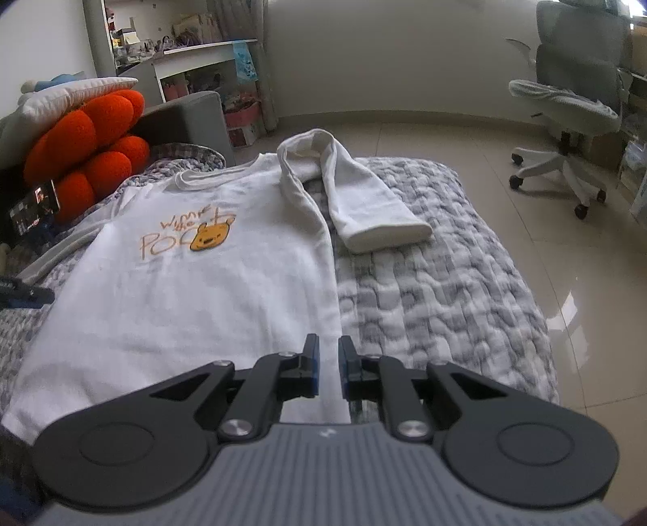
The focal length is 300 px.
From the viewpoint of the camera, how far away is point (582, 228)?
2.805 ft

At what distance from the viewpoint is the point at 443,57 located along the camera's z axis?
1.500m

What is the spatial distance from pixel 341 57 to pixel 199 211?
187.6 cm

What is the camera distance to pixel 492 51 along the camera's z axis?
136.4 centimetres

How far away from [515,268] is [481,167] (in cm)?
128.0

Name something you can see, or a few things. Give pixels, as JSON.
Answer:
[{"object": "office chair", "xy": [574, 101]}]

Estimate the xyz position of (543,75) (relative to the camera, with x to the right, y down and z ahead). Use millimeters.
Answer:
(1054, -931, 933)

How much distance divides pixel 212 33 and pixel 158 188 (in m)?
1.811

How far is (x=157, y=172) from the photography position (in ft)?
1.932

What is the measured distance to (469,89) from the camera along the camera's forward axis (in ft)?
5.238

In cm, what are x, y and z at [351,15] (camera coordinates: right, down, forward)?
(17.1, -164.5, 143.3)

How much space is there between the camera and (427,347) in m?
0.187

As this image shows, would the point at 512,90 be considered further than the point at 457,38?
No

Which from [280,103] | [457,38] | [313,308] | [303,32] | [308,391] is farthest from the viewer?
[280,103]

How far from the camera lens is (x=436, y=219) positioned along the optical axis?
0.292m

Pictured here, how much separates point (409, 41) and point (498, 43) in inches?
24.41

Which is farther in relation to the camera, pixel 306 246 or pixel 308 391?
pixel 306 246

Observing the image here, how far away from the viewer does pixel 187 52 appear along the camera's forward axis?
1.039 metres
